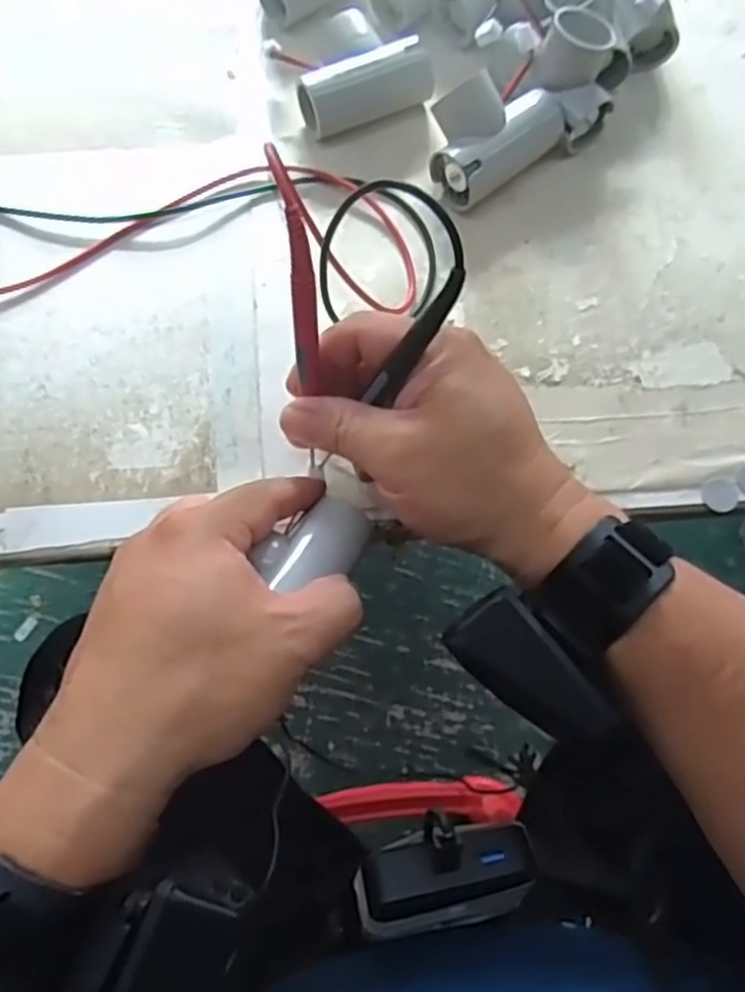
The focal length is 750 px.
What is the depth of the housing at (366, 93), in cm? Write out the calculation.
Edges: (300, 111), (431, 64)
Real size ~ 8.0 cm
Size in pixels = sqrt((431 - 300)**2 + (111 - 64)**2) = 139 px
Depth = focal length * real size / size in pixels = 750 * 8.0 / 139 = 43.2 cm
